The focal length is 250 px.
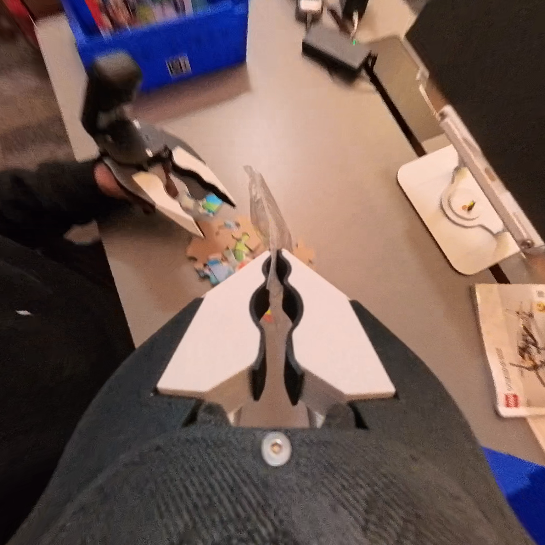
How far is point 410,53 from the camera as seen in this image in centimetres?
53.0

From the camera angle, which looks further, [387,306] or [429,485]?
[387,306]

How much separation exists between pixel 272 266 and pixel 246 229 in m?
0.32

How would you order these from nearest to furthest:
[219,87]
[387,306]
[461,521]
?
1. [461,521]
2. [387,306]
3. [219,87]

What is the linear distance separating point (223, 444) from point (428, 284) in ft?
1.50

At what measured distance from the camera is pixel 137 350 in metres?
0.07

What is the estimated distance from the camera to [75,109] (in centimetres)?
47.8

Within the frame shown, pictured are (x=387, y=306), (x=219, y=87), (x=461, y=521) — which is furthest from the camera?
(x=219, y=87)

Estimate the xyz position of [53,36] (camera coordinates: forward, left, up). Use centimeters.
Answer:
(51.4, 43.2, 46.5)

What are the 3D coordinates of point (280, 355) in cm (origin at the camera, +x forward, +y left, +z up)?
(38.6, -1.3, -12.7)

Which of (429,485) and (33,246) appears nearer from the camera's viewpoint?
(429,485)

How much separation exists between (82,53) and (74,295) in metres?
0.36

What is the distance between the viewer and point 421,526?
0.04 m

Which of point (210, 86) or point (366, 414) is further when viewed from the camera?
point (210, 86)

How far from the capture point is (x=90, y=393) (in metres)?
0.33

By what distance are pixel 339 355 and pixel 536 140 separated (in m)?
0.37

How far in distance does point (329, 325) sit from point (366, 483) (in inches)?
1.70

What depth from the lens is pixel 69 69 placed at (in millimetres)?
499

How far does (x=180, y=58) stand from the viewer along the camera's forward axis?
45.7 centimetres

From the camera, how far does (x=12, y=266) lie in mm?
315

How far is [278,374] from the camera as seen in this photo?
379 millimetres

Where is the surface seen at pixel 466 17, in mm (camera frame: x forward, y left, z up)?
(294, -228, 298)
